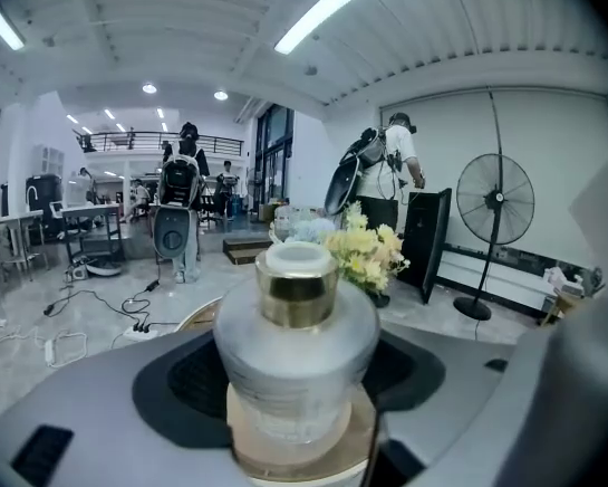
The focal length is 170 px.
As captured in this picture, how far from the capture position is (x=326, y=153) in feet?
10.360

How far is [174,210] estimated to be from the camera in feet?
3.617

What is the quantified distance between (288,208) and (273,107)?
492.7cm

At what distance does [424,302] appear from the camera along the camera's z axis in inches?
55.64

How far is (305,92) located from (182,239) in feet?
10.212

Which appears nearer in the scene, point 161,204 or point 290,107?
point 161,204

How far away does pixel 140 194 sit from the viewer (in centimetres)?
332.4

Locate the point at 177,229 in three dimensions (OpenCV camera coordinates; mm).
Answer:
(-1015, -111, 1145)

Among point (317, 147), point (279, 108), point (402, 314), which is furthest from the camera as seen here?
point (279, 108)

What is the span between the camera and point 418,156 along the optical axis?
2002mm

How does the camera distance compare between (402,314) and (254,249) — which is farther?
(254,249)

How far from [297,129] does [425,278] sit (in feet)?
13.707

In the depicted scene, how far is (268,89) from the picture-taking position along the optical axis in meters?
2.155

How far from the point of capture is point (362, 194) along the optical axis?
1.166m

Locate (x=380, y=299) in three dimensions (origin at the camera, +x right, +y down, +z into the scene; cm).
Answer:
(64.3, 46.7, 132.0)

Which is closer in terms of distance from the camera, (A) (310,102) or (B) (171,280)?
(B) (171,280)

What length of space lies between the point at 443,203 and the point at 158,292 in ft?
8.919

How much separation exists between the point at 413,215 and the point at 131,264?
11.352 feet

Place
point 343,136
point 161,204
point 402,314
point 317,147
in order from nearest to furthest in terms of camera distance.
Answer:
1. point 161,204
2. point 402,314
3. point 343,136
4. point 317,147

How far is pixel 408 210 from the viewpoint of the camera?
71.34 inches

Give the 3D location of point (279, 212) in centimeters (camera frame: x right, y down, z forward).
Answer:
(-47.8, -60.6, 324.9)

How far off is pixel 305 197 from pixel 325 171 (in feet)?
2.630

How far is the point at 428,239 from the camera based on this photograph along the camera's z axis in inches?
62.79
